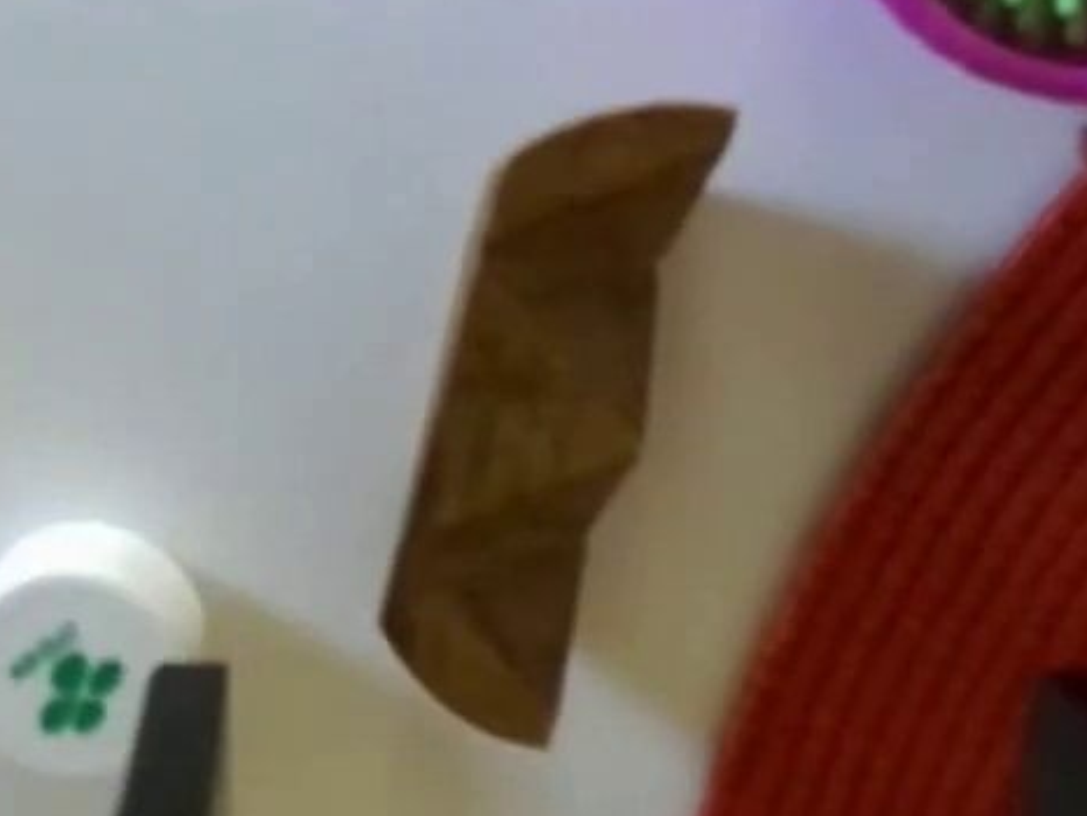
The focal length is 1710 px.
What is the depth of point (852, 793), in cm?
22.0
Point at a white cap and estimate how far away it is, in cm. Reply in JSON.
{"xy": [80, 621], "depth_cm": 20.8}
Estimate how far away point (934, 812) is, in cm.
22.1
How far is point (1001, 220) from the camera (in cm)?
19.8
